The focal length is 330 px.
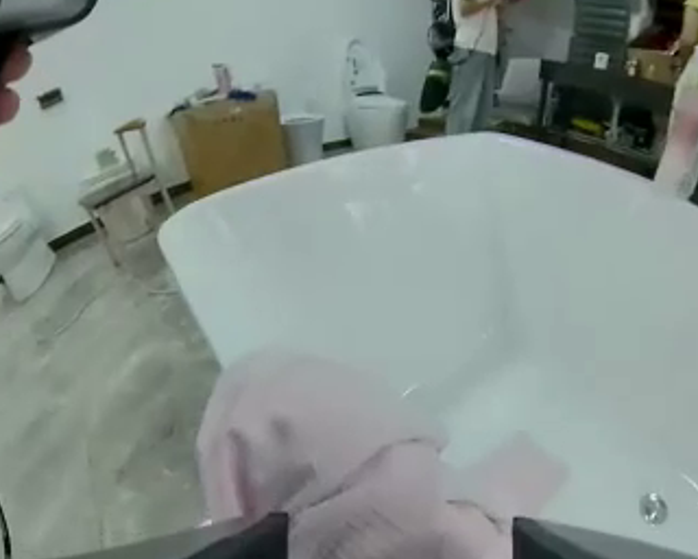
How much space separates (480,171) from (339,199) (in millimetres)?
361

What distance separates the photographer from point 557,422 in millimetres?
596

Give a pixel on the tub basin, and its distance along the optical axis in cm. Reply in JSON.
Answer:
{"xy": [561, 306], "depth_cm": 63.6}

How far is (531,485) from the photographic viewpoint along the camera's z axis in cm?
50.3

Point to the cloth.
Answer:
(393,536)

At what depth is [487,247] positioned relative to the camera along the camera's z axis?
71.1 cm

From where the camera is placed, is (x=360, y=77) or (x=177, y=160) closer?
(x=177, y=160)

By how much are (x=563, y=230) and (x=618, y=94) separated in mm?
2108

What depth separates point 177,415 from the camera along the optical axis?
910mm

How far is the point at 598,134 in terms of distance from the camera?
2196 mm

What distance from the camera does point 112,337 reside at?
1.253 metres

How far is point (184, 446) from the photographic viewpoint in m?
0.822

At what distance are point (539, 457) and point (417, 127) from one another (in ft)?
12.160

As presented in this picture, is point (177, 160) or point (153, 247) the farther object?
point (177, 160)

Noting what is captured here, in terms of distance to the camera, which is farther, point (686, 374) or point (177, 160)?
point (177, 160)

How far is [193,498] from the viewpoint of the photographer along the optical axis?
695 millimetres

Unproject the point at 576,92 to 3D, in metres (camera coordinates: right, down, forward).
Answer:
(1.822, -1.683, 2.336)

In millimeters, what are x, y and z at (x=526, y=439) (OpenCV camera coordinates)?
(379, 331, 580)

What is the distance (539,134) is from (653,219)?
95.57 inches
